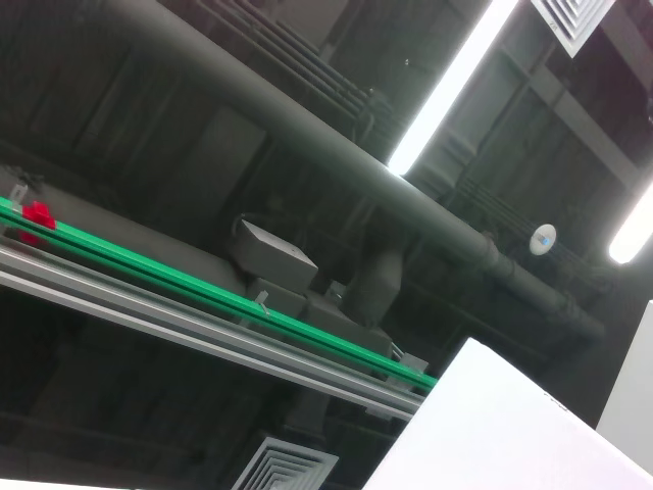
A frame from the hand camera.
How far is pixel 321,158 located from pixel 465,456? Answer in feet.
=> About 5.7 feet
What's the camera depth reading for pixel 624,23? Answer in feet.
=> About 12.6 feet
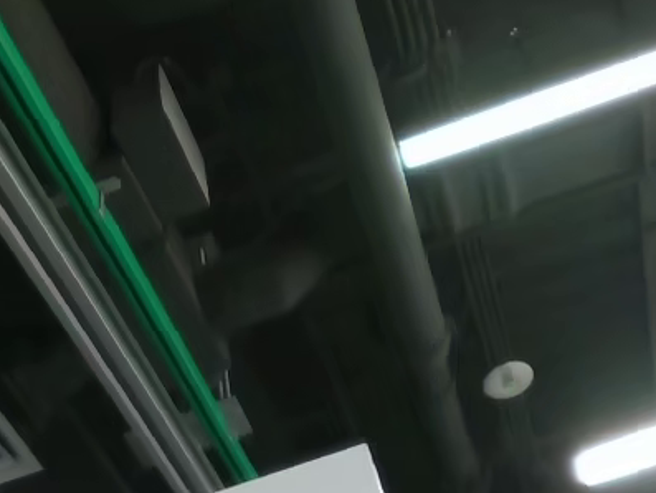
How far is pixel 255,225 located from pixel 189,222? Answer in feet.
=> About 0.7 feet
What's the camera depth reading for pixel 255,225? Answer in feet.
=> About 11.0 feet
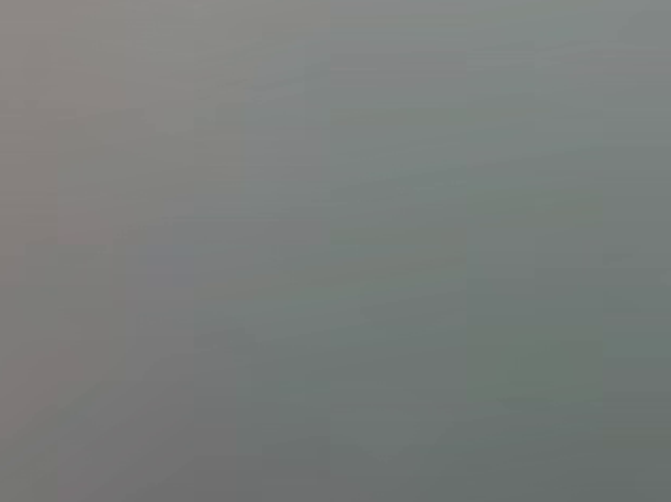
How far is pixel 43,415 located from pixel 546,354? Answer in feet.
=> About 0.7 feet
What's the camera depth reading for pixel 476,22? Answer in feet.
=> About 1.8 feet
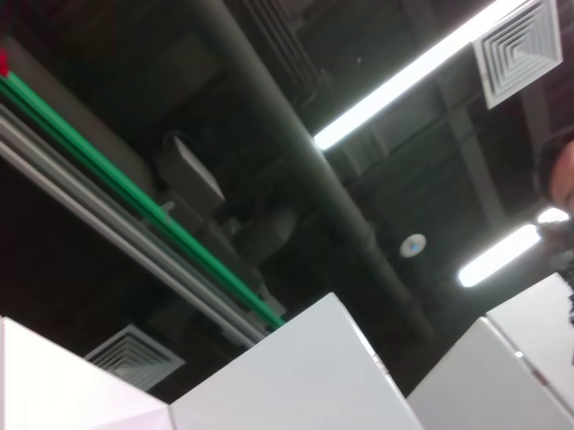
How far is pixel 91,133 located from pixel 465,343? Answer in feet.
=> About 5.4 feet
What's the camera depth reading for pixel 465,343? Answer in feet.
=> About 4.9 feet
